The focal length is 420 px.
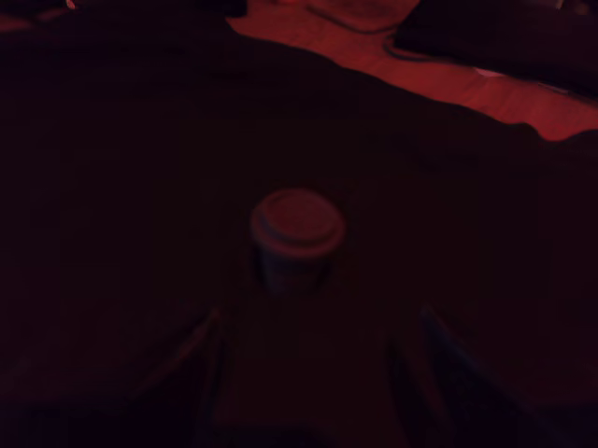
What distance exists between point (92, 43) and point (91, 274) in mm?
204

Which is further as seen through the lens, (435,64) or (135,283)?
(435,64)

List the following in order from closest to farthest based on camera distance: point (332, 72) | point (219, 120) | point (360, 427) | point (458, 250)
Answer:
point (360, 427) < point (458, 250) < point (219, 120) < point (332, 72)

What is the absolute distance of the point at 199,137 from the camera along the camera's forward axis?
0.252m

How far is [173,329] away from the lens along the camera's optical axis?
0.164m

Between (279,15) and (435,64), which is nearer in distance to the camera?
(435,64)

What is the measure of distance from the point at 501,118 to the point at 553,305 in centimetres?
17.4

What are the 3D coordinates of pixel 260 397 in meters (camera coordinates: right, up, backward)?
(-0.015, -0.060, -0.149)

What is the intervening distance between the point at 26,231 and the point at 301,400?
0.476 ft

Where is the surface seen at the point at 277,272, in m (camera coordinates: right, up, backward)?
(-0.010, -0.018, -0.166)

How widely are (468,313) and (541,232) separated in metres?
0.072

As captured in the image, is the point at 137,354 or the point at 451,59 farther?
the point at 451,59

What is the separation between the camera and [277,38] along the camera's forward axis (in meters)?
0.385

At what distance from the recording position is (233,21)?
402 millimetres

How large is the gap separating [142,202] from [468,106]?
0.245 m

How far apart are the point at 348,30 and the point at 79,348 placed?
0.370m

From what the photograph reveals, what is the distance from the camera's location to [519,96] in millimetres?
337

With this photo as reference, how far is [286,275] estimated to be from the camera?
6.57 inches

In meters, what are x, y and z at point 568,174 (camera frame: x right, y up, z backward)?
(0.158, 0.032, -0.252)

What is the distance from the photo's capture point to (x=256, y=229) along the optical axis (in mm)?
160

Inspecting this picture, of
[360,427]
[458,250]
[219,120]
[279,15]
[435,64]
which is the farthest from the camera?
[279,15]

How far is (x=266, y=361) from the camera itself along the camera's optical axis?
0.158 m

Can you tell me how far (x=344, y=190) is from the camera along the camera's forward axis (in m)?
0.229
